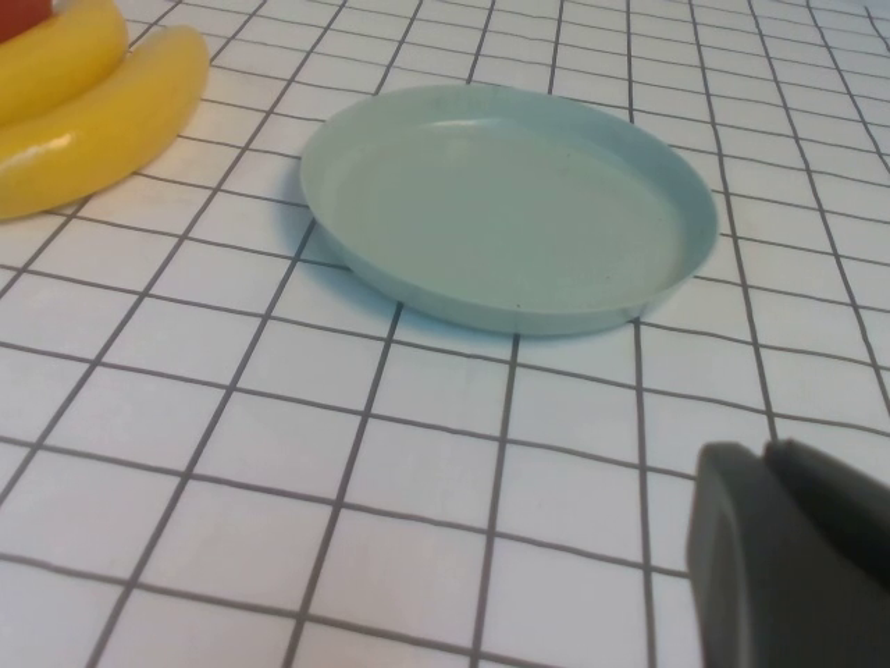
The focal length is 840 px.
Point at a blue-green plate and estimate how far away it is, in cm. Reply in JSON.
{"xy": [508, 203], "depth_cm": 41.0}
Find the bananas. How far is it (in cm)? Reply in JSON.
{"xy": [99, 120], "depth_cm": 36.9}
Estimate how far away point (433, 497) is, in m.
0.280
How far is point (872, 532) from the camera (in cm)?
8.6
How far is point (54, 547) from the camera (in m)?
0.253
